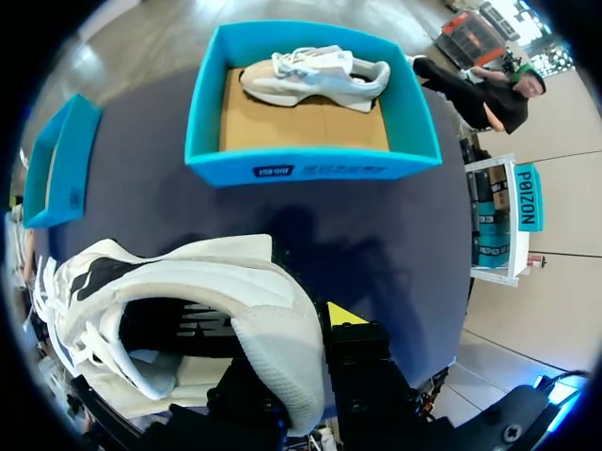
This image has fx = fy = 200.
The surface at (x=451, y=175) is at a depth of 45.0cm.
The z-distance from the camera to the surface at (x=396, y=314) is 41.0cm.
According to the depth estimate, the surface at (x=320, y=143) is 35.4cm from the camera.
